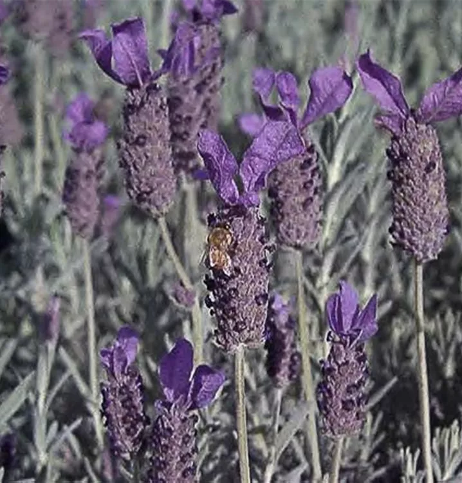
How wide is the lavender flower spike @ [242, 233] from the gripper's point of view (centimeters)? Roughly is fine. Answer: 1
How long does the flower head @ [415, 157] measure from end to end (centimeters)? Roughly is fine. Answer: 5
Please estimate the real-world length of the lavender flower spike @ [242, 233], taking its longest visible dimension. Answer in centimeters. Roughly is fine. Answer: 4
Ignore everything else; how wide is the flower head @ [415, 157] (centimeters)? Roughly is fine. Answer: 1
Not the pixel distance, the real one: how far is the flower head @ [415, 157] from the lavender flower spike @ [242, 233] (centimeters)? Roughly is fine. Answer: 5
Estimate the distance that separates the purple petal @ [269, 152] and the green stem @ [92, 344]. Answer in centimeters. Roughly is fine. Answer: 14
